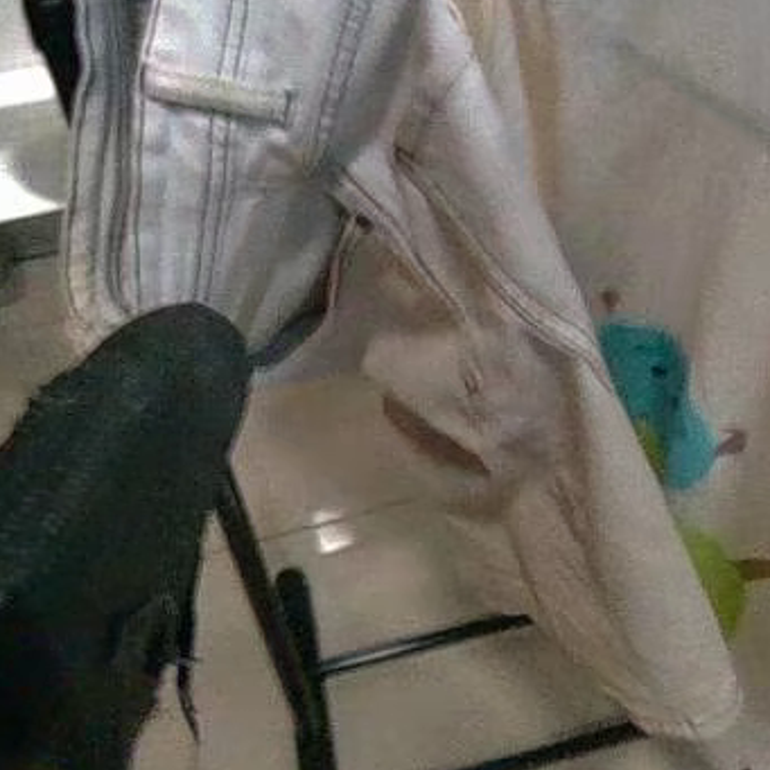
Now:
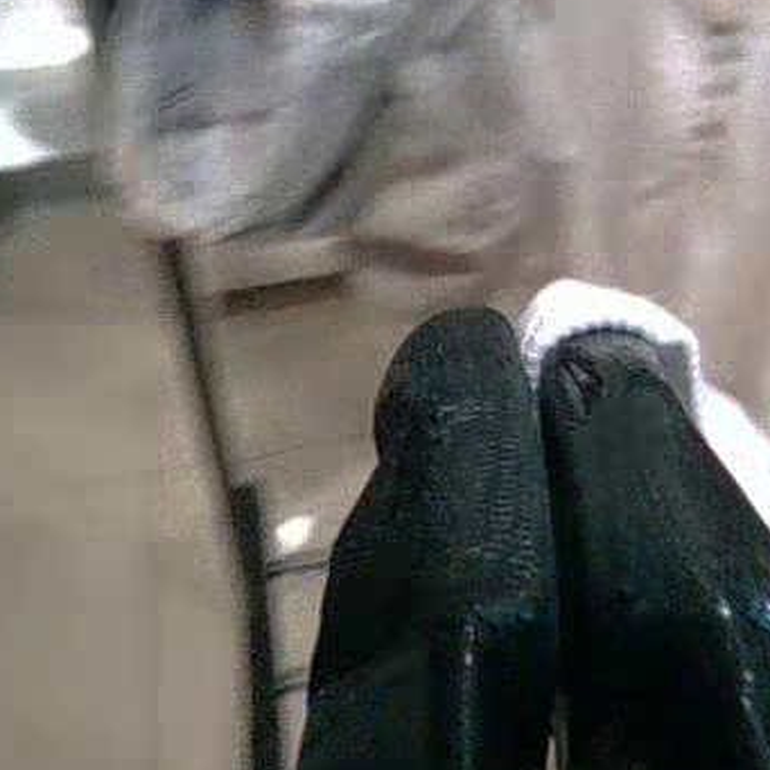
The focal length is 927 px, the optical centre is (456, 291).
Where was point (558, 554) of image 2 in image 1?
on the gripper
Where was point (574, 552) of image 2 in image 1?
on the gripper
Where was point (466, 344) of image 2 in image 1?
on the gripper
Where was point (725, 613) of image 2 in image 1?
on the gripper
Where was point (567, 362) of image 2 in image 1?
on the gripper
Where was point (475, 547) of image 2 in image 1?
on the gripper
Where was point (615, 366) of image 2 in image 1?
on the gripper
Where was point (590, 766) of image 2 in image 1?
on the gripper
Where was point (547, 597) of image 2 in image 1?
on the gripper
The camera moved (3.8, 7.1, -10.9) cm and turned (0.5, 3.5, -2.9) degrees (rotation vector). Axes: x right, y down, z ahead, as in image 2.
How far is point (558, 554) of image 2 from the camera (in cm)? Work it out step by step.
Match in image 1: it moves with the camera, so can't triangulate
Estimated depth ≈ 6.8 cm
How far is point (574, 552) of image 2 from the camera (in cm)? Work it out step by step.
Match in image 1: it moves with the camera, so can't triangulate
Estimated depth ≈ 6.7 cm
